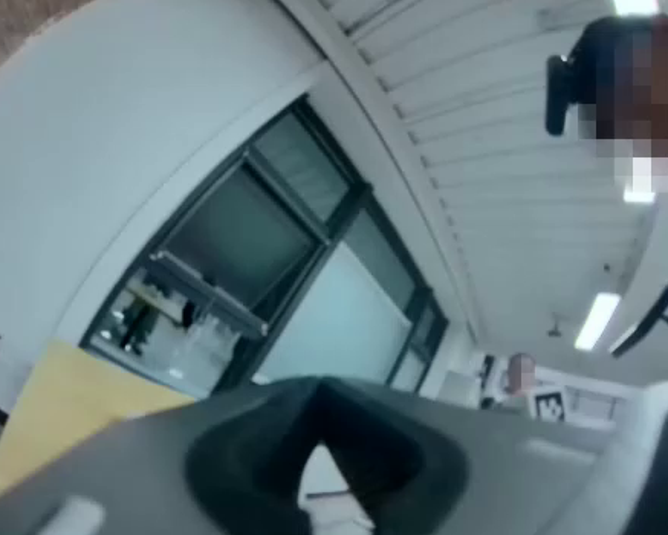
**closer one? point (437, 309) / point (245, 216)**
point (245, 216)

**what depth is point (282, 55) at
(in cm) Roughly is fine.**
103 centimetres

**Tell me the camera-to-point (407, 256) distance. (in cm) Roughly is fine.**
245 centimetres

